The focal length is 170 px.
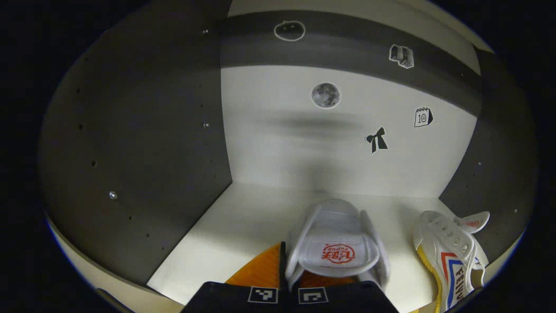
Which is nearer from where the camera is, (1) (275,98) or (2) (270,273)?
(2) (270,273)

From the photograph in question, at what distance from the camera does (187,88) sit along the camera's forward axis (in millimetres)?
173

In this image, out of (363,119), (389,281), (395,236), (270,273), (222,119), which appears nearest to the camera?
(270,273)

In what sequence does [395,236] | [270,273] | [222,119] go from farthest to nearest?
[222,119] → [395,236] → [270,273]

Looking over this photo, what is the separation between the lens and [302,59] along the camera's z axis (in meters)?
0.200

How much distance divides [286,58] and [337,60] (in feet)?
0.235

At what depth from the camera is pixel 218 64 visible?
0.739ft

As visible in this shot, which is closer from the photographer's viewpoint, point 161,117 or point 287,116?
point 161,117

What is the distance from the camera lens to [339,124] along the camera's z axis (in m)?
0.249

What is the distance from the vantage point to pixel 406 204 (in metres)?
0.251

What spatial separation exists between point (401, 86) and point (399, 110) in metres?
0.045

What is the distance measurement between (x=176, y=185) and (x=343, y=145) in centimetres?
25.7

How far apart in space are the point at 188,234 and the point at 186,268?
0.204ft

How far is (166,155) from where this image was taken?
0.517 feet

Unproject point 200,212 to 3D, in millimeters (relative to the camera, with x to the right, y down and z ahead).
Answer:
(-120, 93, 224)

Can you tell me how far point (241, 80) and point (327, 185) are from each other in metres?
0.264

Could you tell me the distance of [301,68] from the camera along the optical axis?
0.210m

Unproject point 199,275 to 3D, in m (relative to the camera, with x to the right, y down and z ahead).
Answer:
(-0.087, 0.135, 0.118)

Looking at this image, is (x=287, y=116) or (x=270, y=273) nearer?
(x=270, y=273)

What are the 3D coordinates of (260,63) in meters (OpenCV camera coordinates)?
(-0.029, -0.156, 0.214)

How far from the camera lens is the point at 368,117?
230 mm

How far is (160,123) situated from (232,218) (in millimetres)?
174

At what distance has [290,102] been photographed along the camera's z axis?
0.801 ft
